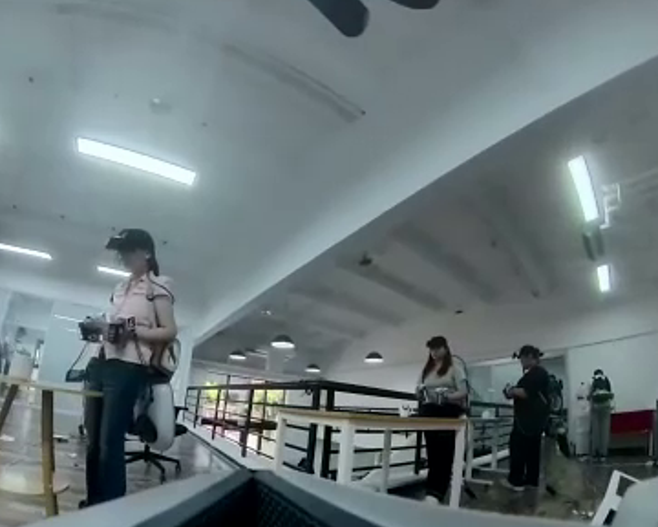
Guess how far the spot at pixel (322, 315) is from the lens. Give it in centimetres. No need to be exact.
The depth is 695 centimetres.
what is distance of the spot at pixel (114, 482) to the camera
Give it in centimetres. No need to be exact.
About 70 centimetres.
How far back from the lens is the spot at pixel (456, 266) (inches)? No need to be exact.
217 inches, roughly.
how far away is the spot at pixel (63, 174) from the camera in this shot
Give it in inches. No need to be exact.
I'd estimate 115 inches.
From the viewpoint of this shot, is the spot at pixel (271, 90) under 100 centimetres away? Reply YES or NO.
NO
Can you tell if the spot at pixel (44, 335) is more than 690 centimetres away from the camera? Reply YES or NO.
NO
